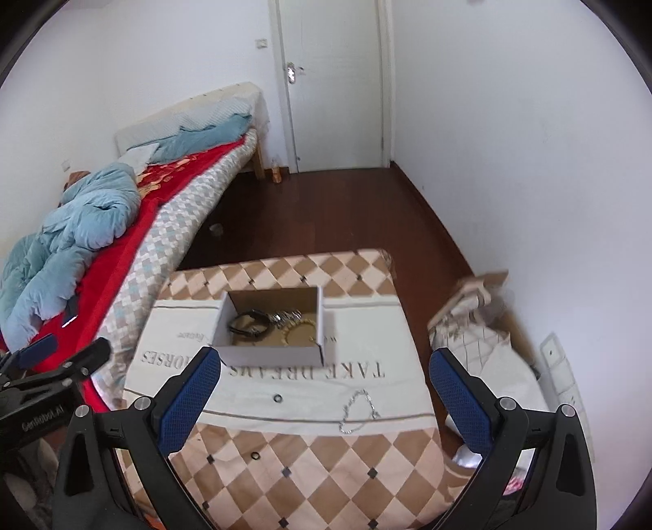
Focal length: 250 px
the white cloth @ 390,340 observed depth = 0.43 meters
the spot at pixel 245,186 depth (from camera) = 2.13 meters
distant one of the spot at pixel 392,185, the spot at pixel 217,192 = the spot at pixel 392,185
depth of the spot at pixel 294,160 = 2.13 meters
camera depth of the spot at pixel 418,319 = 0.99 meters
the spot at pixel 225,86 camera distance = 1.55 meters
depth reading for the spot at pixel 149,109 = 1.54 meters
